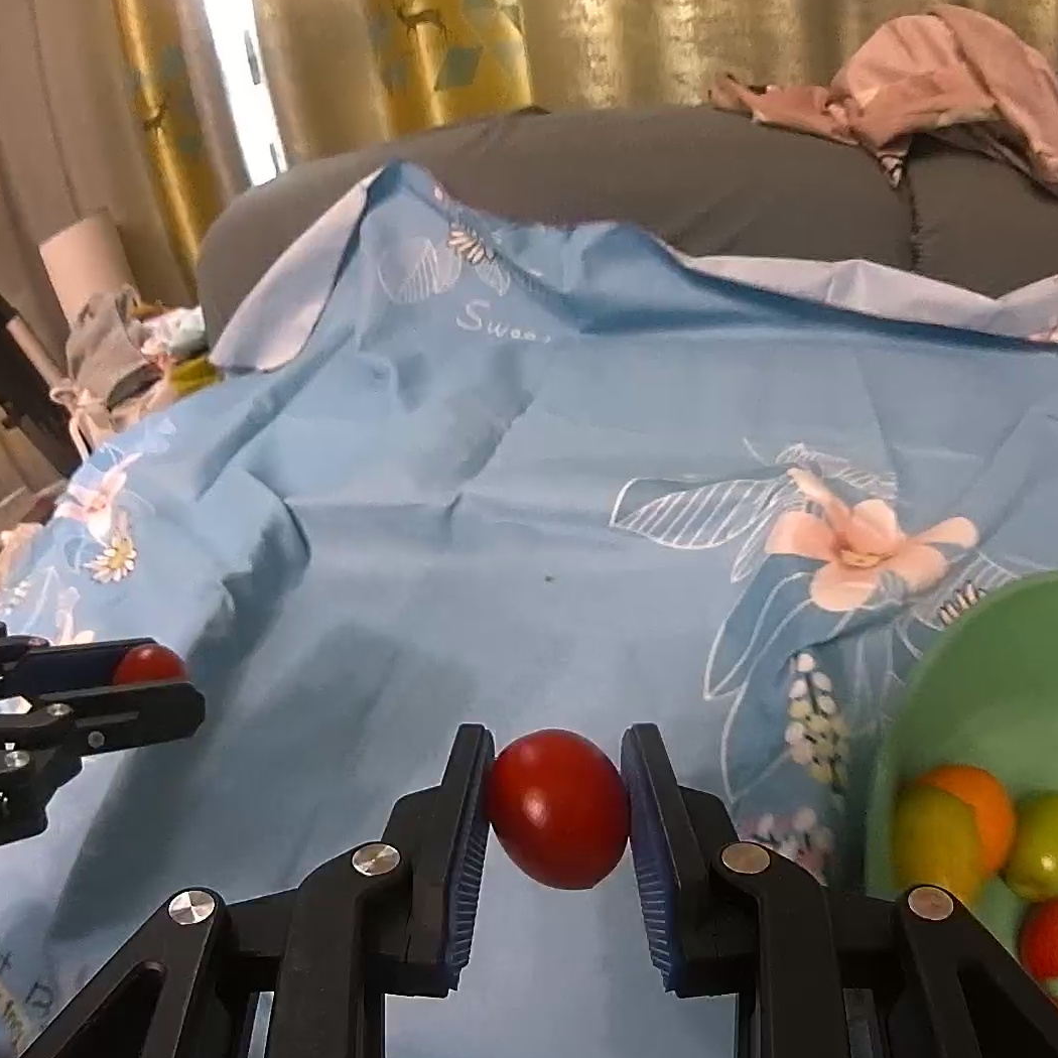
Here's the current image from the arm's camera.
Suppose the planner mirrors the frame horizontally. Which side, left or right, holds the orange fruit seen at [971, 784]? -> left
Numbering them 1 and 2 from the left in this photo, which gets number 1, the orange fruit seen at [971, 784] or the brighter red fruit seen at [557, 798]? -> the brighter red fruit
